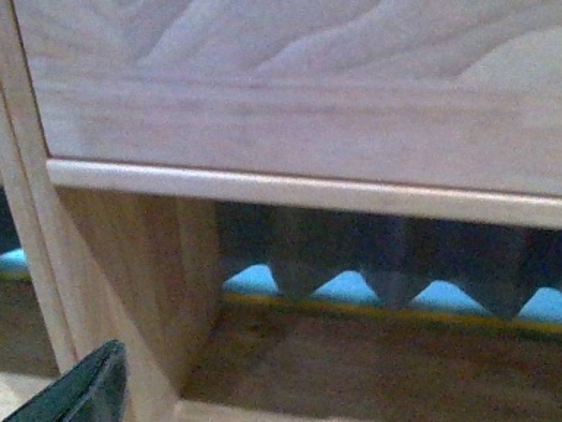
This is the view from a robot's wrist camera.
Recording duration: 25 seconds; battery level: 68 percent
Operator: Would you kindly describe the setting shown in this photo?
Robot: It is a close view of a wooden shelf or cabinet with an open compartment.
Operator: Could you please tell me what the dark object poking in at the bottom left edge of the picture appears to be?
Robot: Probably part of the gripper
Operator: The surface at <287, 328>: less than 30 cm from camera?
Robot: no
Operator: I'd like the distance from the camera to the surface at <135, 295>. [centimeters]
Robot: approximately 51.1 cm
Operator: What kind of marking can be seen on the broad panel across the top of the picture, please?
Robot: Wavy wood grain
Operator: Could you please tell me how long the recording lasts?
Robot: 25 seconds
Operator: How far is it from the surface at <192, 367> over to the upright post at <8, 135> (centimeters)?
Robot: approximately 38.9 cm
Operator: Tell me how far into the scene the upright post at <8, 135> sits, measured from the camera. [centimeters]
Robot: approximately 38.0 cm
